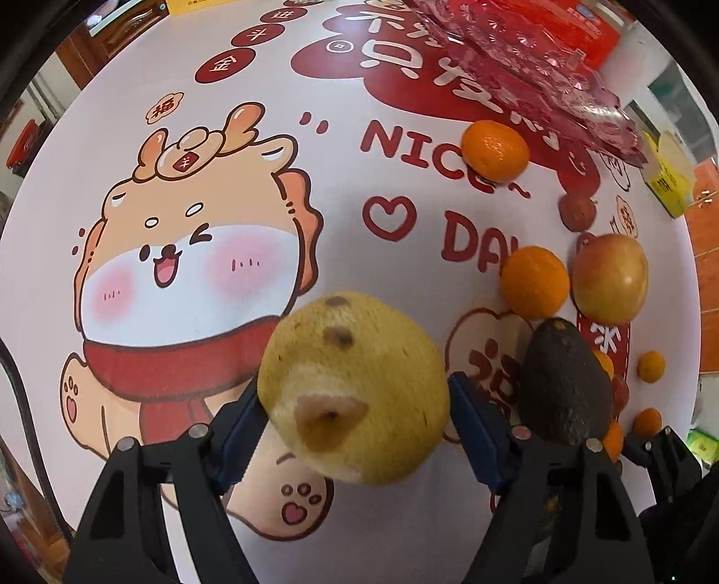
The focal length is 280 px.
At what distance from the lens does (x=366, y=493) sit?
4.78 inches

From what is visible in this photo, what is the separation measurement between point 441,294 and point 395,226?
0.04 metres

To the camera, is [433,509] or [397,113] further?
[397,113]

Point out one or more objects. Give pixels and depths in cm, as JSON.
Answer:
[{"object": "yellow pear", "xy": [355, 387], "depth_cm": 7.5}, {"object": "tablecloth", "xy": [315, 180], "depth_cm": 14.3}]

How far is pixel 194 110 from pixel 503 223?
238 millimetres

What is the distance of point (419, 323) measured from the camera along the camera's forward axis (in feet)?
0.45

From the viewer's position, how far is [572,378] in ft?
0.33

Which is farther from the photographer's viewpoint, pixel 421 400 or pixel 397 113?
pixel 397 113

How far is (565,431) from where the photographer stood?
0.306 ft

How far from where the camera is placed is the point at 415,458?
0.248ft

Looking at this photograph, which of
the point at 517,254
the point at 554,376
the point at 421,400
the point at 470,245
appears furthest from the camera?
the point at 470,245

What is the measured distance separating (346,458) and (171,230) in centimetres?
14.9

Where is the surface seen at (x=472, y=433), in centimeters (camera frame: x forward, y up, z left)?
(7.9, -4.3, -3.8)

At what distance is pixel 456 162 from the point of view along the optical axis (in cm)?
15.6

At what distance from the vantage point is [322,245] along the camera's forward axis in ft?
0.45

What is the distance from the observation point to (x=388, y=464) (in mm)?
74

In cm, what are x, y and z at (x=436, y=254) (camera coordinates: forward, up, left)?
(14.4, 2.7, -4.3)

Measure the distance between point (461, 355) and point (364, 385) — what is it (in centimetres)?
8.2
